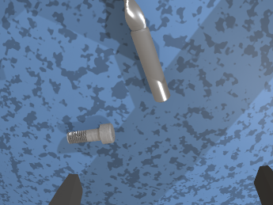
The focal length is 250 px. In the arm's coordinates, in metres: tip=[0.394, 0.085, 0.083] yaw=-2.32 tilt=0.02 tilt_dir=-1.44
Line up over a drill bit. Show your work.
Drill bit: at (135, 18)
Going straight down, the gripper lands at: (161, 108)
Gap right in the picture ≈ -0.017 m
Gap up in the picture ≈ 0.070 m
Picture right, in the arm's axes = (cos(yaw), sin(yaw)) = (cos(-2.32), sin(-2.32)) = (-0.681, -0.732)
Picture up, in the arm's axes = (-sin(yaw), cos(yaw)) = (0.732, -0.681)
Move = gap right · picture right + gap up · picture up = -0.017 · (-0.681, -0.732) + 0.070 · (0.732, -0.681) = (0.063, -0.035) m
Target = tip + move = (0.394, 0.085) + (0.063, -0.035) = (0.457, 0.050) m
Length of the move = √(0.063² + (-0.035)²) = 0.072 m
Lined up before moving (within 0.02 m)? 0.072 ≥ 0.02, so no
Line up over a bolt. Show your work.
Bolt: at (93, 135)
Going straight down, the gripper lands at: (161, 108)
Gap right in the picture ≈ -0.053 m
Gap up in the picture ≈ -0.015 m
Picture right, in the arm's axes = (cos(yaw), sin(yaw)) = (cos(-2.32), sin(-2.32)) = (-0.681, -0.732)
Picture up, in the arm's axes = (-sin(yaw), cos(yaw)) = (0.732, -0.681)
Move = gap right · picture right + gap up · picture up = -0.053 · (-0.681, -0.732) + (-0.015) · (0.732, -0.681) = (0.025, 0.049) m
Target = tip + move = (0.394, 0.085) + (0.025, 0.049) = (0.419, 0.134) m
Length of the move = √(0.025² + 0.049²) = 0.055 m
Lined up before moving (within 0.02 m)? 0.055 ≥ 0.02, so no
